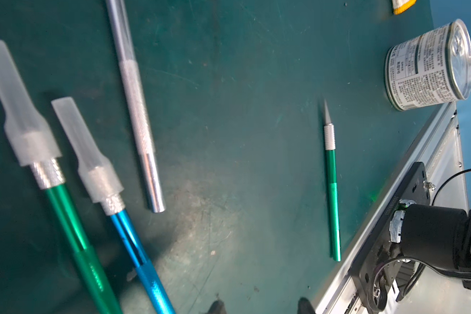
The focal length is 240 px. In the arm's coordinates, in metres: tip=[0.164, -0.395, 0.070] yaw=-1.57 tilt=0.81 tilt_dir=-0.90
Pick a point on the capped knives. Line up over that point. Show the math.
Capped knives: pixel (48, 173)
Going straight down, the gripper lands at: (198, 255)
Gap right in the image ≈ -0.065 m
Gap up in the image ≈ 0.046 m
Image right, in the arm's axes = (cos(yaw), sin(yaw)) = (cos(-1.57), sin(-1.57)) = (0.001, -1.000)
Image up, in the arm's axes = (-sin(yaw), cos(yaw)) = (1.000, 0.001)
Move = gap right * image right + gap up * image up = -0.065 * (0.001, -1.000) + 0.046 * (1.000, 0.001) = (0.046, 0.065) m
New position = tip + move = (0.164, -0.395) + (0.046, 0.065) = (0.210, -0.330) m
Distance to move = sqrt(0.046^2 + 0.065^2) = 0.080 m
Lined up before moving (within 0.02 m)? 0.080 >= 0.02, so no
